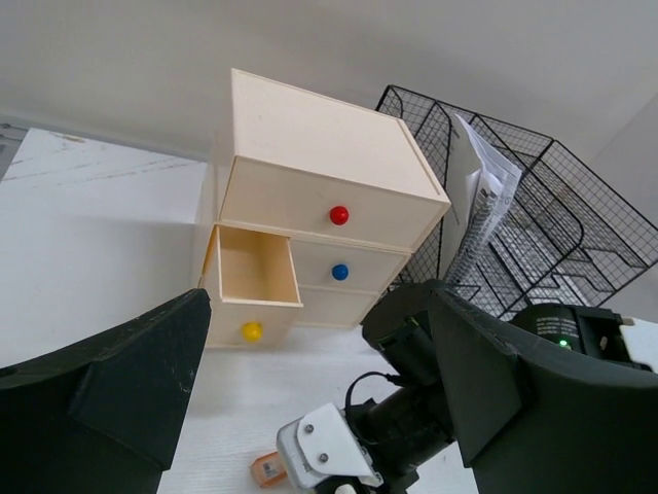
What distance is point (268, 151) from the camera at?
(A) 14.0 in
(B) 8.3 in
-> A
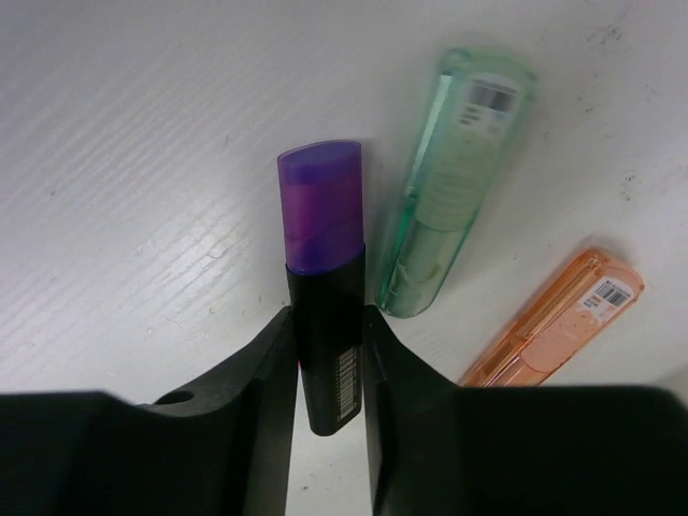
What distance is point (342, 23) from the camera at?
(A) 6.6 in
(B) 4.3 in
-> B
